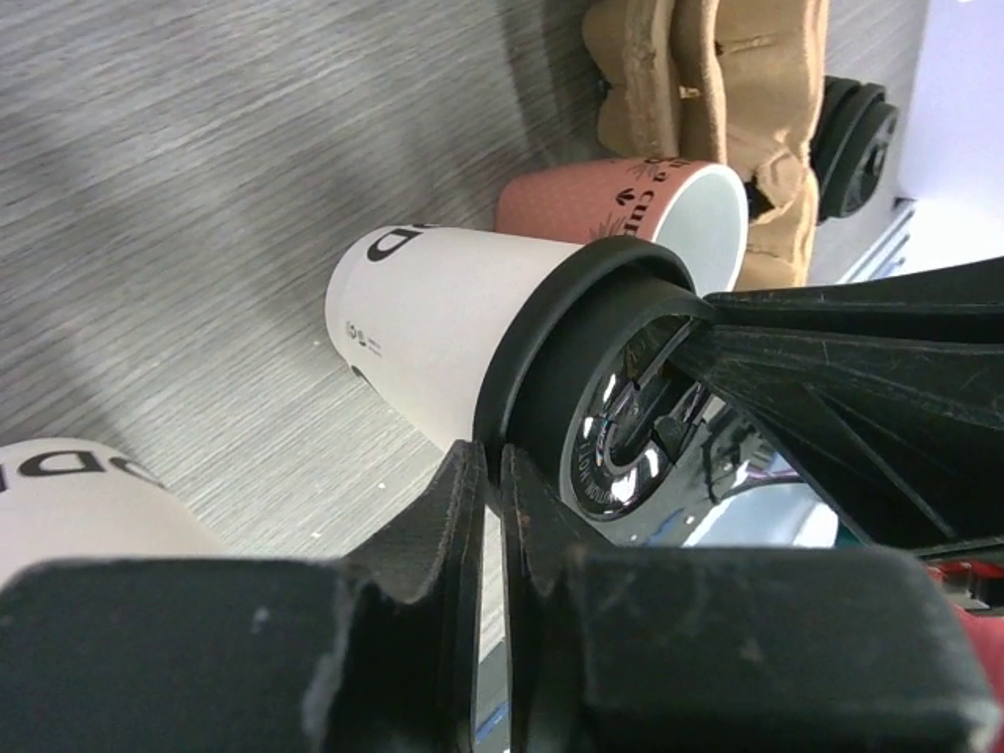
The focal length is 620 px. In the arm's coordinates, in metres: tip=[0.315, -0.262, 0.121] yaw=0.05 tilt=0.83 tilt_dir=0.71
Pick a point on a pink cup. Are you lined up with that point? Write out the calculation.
Pink cup: at (702, 226)
Going straight down, the gripper lands at: (421, 414)
Error right in the image ≈ 0.139 m
Error up in the image ≈ 0.035 m
Image right, in the arm's axes = (cos(yaw), sin(yaw)) = (cos(0.05), sin(0.05)) = (0.999, 0.050)
Image up, in the arm's axes = (-sin(yaw), cos(yaw)) = (-0.050, 0.999)
Move = error right * image right + error up * image up = 0.139 * (0.999, 0.050) + 0.035 * (-0.050, 0.999) = (0.137, 0.042) m
Target = tip + move = (0.315, -0.262) + (0.137, 0.042) = (0.452, -0.220) m
Length of the move = sqrt(0.137^2 + 0.042^2) = 0.143 m
Lined up (within 0.02 m)? 0.143 >= 0.02, so no
